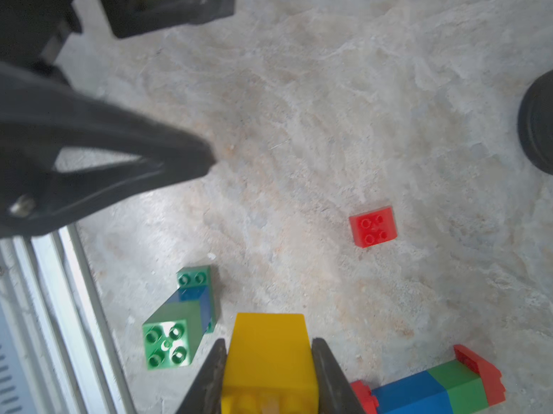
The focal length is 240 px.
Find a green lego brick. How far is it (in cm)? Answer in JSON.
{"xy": [462, 383], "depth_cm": 25.4}
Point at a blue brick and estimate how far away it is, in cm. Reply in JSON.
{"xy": [415, 395], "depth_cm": 25.8}
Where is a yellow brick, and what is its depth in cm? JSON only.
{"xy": [270, 377], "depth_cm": 8.0}
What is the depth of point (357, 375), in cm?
27.8
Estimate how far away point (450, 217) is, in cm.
27.8
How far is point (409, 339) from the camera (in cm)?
28.0
